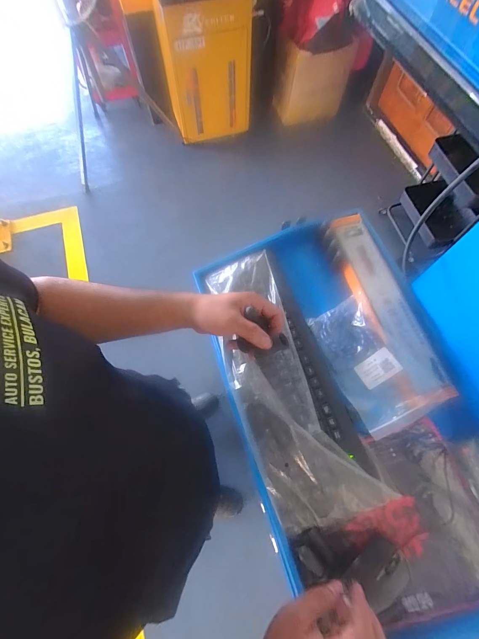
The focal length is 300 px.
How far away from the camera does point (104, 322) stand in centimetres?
40.5

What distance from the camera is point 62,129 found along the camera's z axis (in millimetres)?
2165

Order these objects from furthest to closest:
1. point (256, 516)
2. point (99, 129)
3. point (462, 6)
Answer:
1. point (99, 129)
2. point (256, 516)
3. point (462, 6)

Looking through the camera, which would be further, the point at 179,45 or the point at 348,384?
the point at 179,45

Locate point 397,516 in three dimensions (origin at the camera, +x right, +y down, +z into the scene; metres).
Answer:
(0.218, 0.271, 0.411)

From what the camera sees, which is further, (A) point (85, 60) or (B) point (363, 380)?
(A) point (85, 60)

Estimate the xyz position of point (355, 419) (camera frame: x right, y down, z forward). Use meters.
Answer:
(0.177, 0.152, 0.454)

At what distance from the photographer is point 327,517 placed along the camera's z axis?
40.2 centimetres

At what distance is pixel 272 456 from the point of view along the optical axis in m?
0.437

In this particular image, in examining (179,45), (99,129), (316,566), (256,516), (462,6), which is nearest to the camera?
(462,6)

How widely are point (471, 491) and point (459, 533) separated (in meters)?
0.057

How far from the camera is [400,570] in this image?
37.6 centimetres

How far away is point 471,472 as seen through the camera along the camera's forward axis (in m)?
0.415

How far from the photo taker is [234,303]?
37.9 cm

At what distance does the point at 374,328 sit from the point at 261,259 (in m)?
0.229

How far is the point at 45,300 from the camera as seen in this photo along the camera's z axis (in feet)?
1.251

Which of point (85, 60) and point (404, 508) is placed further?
point (85, 60)

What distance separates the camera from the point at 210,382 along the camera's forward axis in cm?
143.4

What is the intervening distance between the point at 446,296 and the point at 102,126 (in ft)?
8.186

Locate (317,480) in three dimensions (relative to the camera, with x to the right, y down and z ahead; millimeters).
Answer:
(109, 227, 419)

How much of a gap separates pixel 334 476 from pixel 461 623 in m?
0.206

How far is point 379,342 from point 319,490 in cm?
24.0

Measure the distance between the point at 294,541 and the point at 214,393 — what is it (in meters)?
1.013
